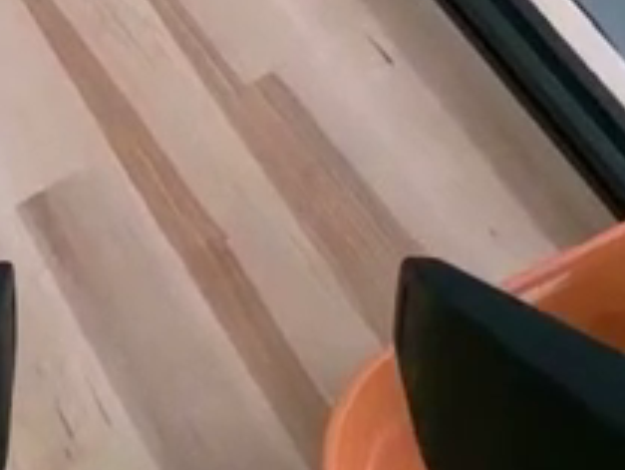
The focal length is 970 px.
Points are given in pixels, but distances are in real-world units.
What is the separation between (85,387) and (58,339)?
0.020 m

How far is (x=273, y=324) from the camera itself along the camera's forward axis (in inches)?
13.94

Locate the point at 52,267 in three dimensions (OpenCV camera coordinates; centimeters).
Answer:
(-9.7, 1.3, 35.3)

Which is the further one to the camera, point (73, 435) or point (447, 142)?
point (447, 142)

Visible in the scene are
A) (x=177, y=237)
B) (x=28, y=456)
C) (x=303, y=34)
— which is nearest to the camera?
(x=28, y=456)

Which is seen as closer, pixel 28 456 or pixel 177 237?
pixel 28 456

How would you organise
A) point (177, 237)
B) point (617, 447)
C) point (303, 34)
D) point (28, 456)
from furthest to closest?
point (303, 34) > point (177, 237) > point (28, 456) > point (617, 447)

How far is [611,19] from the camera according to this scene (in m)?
1.379

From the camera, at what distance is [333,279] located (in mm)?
361

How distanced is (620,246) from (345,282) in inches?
4.00

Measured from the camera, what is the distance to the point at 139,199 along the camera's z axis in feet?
1.190

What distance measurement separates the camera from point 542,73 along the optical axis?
0.379 metres

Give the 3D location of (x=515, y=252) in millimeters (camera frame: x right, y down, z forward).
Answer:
(70, 5, 369)

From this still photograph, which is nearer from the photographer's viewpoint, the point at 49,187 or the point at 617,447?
the point at 617,447

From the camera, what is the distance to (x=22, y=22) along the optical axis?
0.381m

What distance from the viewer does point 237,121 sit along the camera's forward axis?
1.231ft

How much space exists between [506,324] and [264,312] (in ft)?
0.872

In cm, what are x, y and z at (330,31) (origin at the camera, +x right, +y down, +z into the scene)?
(0.6, -8.2, 38.9)

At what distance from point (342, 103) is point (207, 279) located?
0.286 feet

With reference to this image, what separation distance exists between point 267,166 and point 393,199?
1.88 inches

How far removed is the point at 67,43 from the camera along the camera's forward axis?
1.245 feet

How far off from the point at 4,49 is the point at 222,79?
0.297 feet

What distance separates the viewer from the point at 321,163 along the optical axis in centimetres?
37.3
